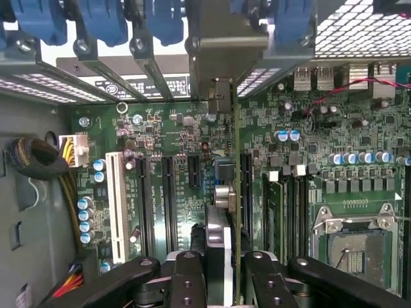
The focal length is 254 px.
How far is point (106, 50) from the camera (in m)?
0.092
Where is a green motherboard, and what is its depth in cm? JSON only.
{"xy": [173, 128], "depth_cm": 20.2}
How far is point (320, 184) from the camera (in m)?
0.211
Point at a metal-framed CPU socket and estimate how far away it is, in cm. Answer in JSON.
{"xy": [349, 246], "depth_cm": 21.4}
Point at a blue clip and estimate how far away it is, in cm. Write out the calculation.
Location: (103, 21)
Opposite edges: (85, 26), (124, 16)
Span in pixels = √((124 - 85)² + (26 - 16)²) = 40 px
Physical span ≈ 1.2 cm
Depth = focal length · physical span / span in pixels = 254 · 1.2 / 40 = 7.6 cm
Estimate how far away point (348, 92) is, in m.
0.188
